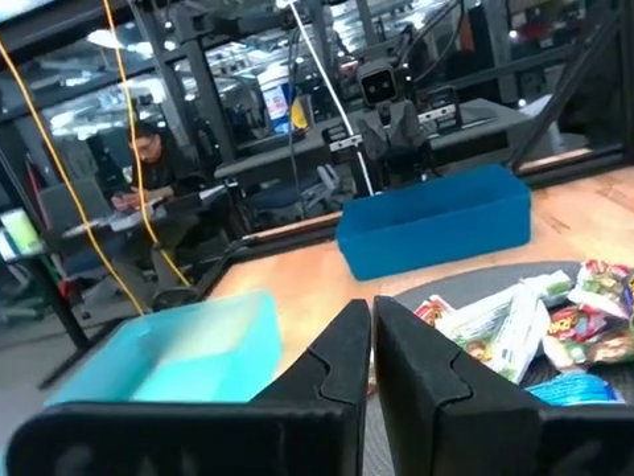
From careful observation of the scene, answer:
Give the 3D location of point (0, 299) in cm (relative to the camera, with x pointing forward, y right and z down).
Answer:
(444.3, -323.3, 63.0)

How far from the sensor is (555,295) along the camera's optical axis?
378mm

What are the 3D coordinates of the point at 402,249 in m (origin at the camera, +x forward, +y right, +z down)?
(0.556, 0.112, 0.015)

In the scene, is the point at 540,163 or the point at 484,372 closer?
the point at 484,372

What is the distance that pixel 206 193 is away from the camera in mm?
2435

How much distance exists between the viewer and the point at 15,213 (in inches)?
97.95

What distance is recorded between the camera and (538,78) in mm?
3333

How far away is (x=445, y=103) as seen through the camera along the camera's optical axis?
0.548m

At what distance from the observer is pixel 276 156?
111.7 cm

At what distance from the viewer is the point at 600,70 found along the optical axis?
665 millimetres

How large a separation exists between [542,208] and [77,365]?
3.161 m

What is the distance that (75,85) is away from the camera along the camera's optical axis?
12.955 feet

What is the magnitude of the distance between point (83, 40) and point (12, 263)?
7.709ft

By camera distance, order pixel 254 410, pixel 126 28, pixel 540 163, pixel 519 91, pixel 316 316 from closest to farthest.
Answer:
pixel 254 410, pixel 316 316, pixel 540 163, pixel 519 91, pixel 126 28

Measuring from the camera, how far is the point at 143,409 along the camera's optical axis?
3.6 cm

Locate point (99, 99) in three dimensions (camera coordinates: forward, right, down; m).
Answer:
(3.962, -1.981, -1.259)

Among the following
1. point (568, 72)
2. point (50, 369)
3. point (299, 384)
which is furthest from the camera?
point (50, 369)

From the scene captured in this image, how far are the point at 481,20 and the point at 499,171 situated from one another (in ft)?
10.651

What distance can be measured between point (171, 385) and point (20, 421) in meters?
2.612

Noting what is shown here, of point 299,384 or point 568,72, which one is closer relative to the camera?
point 299,384

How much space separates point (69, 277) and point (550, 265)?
4.320m

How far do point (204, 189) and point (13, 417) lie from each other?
5.637 ft

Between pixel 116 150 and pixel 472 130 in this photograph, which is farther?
pixel 116 150
